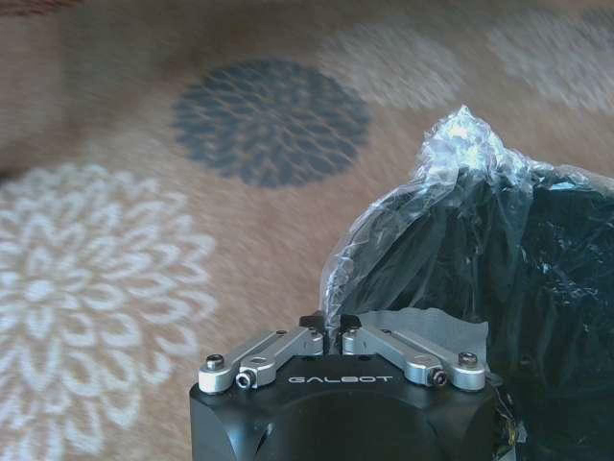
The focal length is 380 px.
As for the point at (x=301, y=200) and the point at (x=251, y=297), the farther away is the point at (x=301, y=200).
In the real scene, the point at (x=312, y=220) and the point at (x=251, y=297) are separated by 158 millimeters, point to point.
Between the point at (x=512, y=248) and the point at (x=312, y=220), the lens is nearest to the point at (x=512, y=248).
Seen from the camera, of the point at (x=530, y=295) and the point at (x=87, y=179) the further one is the point at (x=87, y=179).
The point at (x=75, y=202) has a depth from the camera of 572 millimeters.
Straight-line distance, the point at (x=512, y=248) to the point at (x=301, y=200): 415 millimeters.
